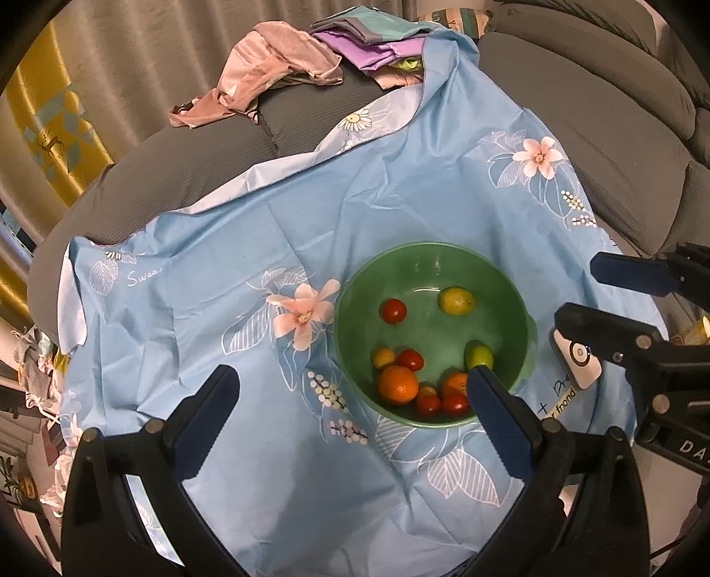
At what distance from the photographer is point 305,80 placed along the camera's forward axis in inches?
17.09

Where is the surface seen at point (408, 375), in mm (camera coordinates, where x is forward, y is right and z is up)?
(272, 55, -90)

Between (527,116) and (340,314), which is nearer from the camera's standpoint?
(340,314)

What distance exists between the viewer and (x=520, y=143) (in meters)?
0.453

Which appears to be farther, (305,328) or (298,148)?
(298,148)

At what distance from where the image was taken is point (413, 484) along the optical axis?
234 millimetres

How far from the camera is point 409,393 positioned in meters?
0.264

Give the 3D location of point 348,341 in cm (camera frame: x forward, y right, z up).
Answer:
(29.0, -0.8, -5.5)

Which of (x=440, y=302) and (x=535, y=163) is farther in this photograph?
(x=535, y=163)

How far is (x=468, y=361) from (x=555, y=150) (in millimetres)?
476

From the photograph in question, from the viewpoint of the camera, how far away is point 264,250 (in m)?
0.432

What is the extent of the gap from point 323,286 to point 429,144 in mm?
409

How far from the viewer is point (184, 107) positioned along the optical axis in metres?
0.432

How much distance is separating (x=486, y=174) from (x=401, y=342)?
16.01 inches

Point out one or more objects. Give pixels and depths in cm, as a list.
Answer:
- light-blue flowered cloth (266, 231): 45.4 cm
- yellow-green lemon-like fruit (455, 301): 32.0 cm
- large orange mandarin (398, 384): 26.7 cm
- grey cushioned sofa (221, 147): 43.8 cm

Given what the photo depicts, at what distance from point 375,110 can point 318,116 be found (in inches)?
4.61

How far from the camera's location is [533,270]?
1.212ft

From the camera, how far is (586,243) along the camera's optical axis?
0.359 m
